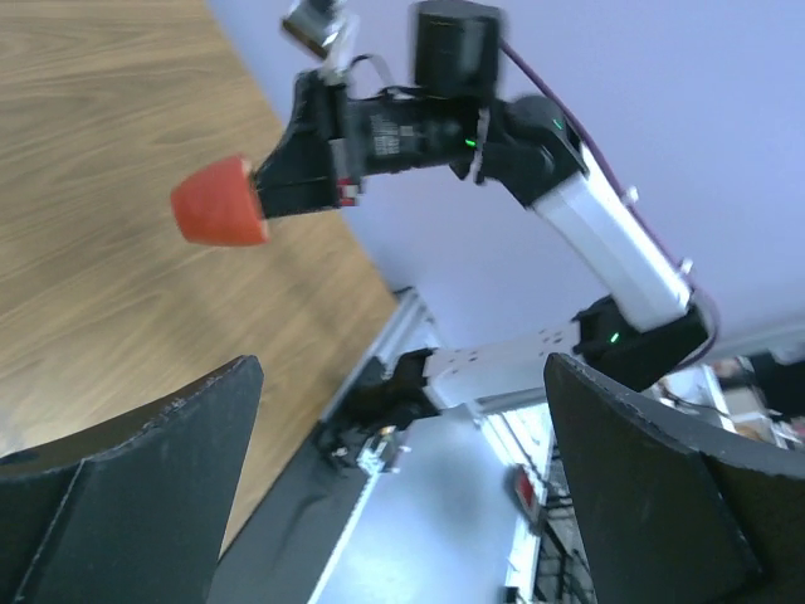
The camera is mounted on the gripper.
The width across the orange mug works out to 6.4 cm.
